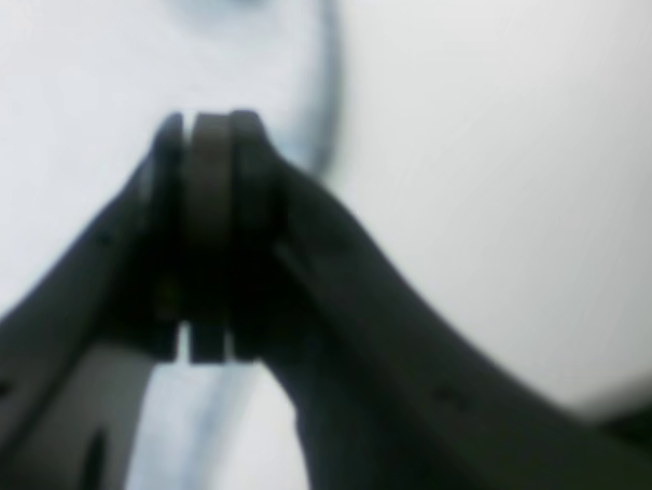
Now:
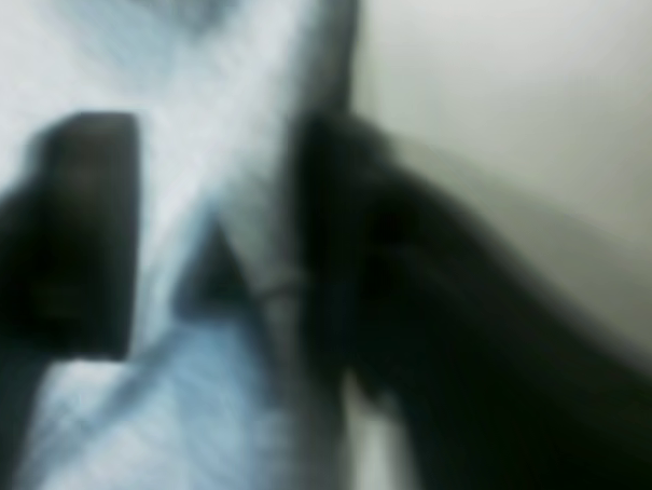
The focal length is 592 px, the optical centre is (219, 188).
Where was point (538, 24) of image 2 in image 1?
[417, 51]
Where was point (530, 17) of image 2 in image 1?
[415, 48]
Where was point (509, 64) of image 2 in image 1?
[402, 66]
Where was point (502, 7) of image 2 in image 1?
[406, 41]
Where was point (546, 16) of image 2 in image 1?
[421, 49]
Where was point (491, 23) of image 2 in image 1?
[400, 47]
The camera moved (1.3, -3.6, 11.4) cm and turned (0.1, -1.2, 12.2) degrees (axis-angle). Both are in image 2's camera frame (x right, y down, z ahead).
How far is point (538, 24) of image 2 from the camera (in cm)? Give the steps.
Match in image 1: (417, 51)
Lens distortion: small
With the camera's turn undone = (417, 51) rotated by (-0.1, 1.2, -12.2) degrees = (397, 11)
Shift in x = 397 − 538 = -141 px
Pixels from centre = 397 − 219 = 178 px
Depth = (focal length × move right − pixels from centre × move ahead) / shift = (592 × 1.3 − 178 × 11.4) / (-141) = (769.6 − 2029.2) / (-141) = -1259.6 / (-141) = 8.9 cm
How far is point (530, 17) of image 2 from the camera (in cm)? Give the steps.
Match in image 1: (415, 48)
Lens distortion: small
With the camera's turn undone = (415, 48) rotated by (-0.1, 1.2, -12.2) degrees = (394, 8)
Shift in x = 394 − 530 = -136 px
Pixels from centre = 394 − 219 = 175 px
Depth = (focal length × move right − pixels from centre × move ahead) / shift = (592 × 1.3 − 175 × 11.4) / (-136) = (769.6 − 1995) / (-136) = -1225.4 / (-136) = 9.0 cm
